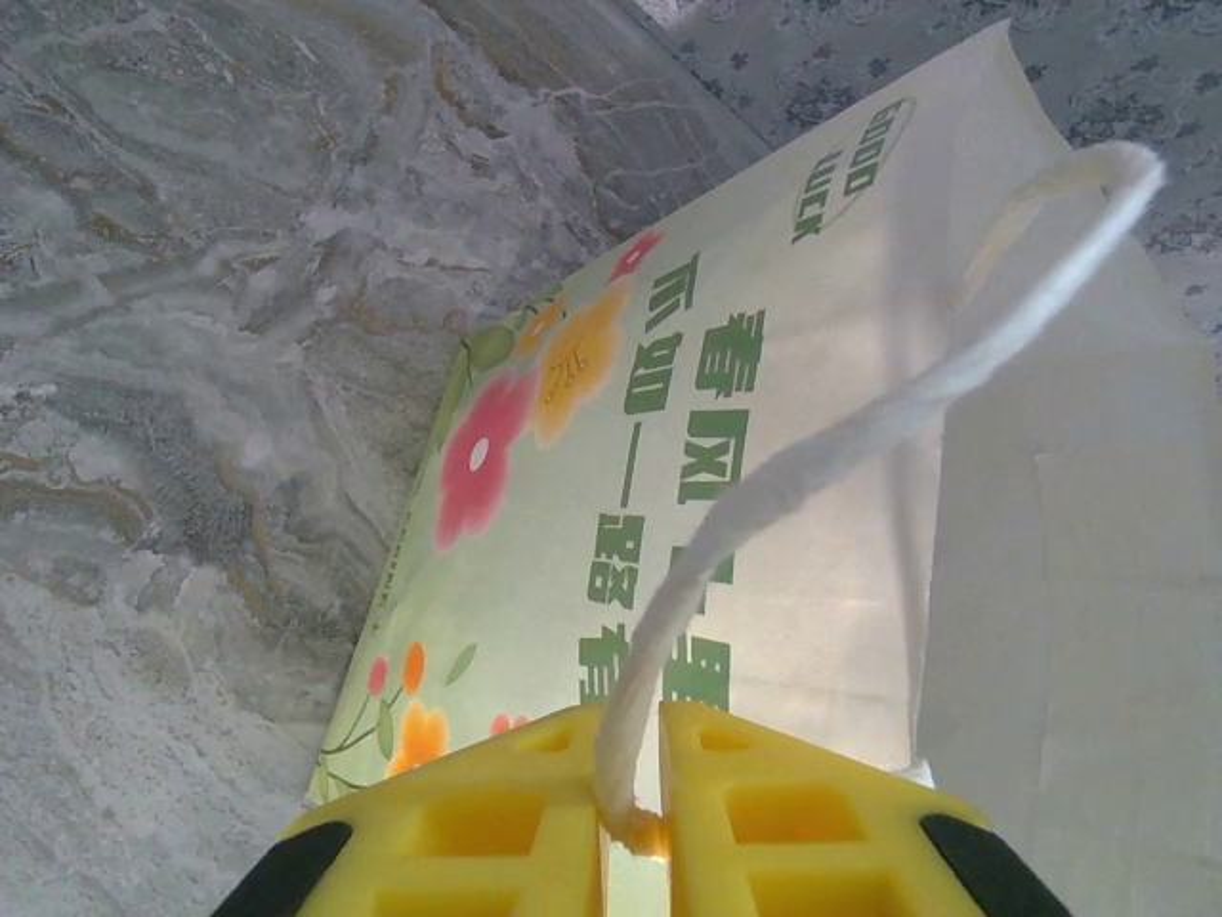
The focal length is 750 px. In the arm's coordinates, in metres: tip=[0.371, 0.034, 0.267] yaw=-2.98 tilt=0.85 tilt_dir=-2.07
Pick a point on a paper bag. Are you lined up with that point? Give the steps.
Paper bag: at (791, 297)
Going straight down, the gripper lands at: (269, 643)
Gap right in the picture ≈ 0.054 m
Gap up in the picture ≈ 0.077 m
Picture right, in the arm's axes = (cos(yaw), sin(yaw)) = (cos(-2.98), sin(-2.98)) = (-0.987, -0.161)
Picture up, in the arm's axes = (-sin(yaw), cos(yaw)) = (0.161, -0.987)
Move = gap right × picture right + gap up × picture up = 0.054 × (-0.987, -0.161) + 0.077 × (0.161, -0.987) = (-0.041, -0.085) m
New position = tip + move = (0.371, 0.034) + (-0.041, -0.085) = (0.330, -0.051) m
Length of the move = √((-0.041)² + (-0.085)²) = 0.094 m
Lined up (within 0.02 m)? 0.094 ≥ 0.02, so no
